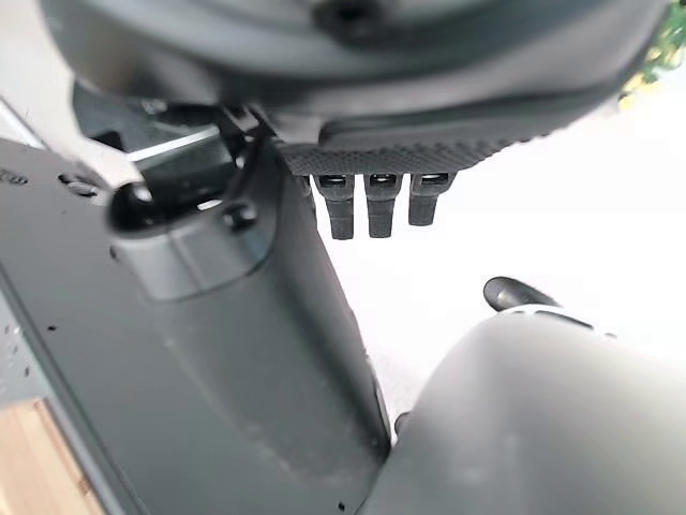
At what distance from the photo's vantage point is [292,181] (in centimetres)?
6.6

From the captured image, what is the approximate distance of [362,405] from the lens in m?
0.081

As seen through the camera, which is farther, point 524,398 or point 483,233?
point 483,233

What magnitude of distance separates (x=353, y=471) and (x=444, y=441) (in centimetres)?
3.6

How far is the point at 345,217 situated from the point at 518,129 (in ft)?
0.338

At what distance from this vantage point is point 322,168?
88 mm

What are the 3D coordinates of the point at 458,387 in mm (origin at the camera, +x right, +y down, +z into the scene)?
(44, 45, 119)

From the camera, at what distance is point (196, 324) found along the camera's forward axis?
0.056 meters

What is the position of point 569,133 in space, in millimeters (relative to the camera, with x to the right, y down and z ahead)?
(365, -212, 512)

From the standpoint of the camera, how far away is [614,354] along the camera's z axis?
145 millimetres

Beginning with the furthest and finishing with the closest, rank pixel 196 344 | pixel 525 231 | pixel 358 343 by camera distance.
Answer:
1. pixel 525 231
2. pixel 358 343
3. pixel 196 344

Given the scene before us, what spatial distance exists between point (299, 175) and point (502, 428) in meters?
0.103

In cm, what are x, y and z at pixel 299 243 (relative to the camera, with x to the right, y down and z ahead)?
(-0.8, -0.5, 6.3)

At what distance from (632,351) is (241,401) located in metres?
0.185

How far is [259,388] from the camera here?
0.212 ft

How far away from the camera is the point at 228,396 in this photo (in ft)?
0.212

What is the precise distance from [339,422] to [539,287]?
0.557 m

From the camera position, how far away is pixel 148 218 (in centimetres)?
5.7

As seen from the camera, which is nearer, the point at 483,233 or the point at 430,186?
the point at 430,186

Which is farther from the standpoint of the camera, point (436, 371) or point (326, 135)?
point (436, 371)

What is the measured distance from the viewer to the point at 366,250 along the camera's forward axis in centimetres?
65.2

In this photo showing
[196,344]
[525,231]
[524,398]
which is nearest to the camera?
[196,344]

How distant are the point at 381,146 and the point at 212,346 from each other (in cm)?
5.2
